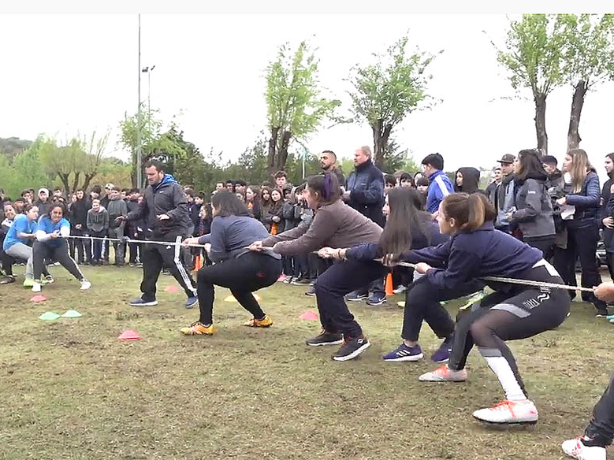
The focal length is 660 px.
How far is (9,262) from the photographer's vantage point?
37.9ft

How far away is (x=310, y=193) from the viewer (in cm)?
609

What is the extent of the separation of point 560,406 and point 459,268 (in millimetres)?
1162

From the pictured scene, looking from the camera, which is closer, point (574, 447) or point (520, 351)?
point (574, 447)

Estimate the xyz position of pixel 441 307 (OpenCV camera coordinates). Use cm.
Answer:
(117, 68, 579)

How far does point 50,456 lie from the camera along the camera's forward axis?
3.69m

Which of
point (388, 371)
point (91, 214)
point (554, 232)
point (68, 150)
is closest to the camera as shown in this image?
point (388, 371)

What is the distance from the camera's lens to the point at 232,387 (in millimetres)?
5013

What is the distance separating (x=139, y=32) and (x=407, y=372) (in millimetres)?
32270

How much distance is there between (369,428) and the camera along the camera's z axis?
4142 mm

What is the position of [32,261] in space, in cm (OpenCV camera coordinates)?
(-451, 52, 1083)

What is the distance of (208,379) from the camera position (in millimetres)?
5264

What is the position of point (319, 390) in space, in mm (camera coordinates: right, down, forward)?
(94, 1202, 4966)

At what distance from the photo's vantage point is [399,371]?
552cm

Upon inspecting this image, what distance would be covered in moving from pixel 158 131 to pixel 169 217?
34.5 m

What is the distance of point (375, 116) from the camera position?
101 feet

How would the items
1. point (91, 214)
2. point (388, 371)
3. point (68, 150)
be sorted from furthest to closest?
1. point (68, 150)
2. point (91, 214)
3. point (388, 371)

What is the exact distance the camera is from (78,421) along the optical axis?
426cm

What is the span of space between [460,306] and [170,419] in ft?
17.9

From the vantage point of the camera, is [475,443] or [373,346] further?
[373,346]

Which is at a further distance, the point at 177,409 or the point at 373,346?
the point at 373,346

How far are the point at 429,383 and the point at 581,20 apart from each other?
68.0 ft

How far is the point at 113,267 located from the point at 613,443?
1193 centimetres
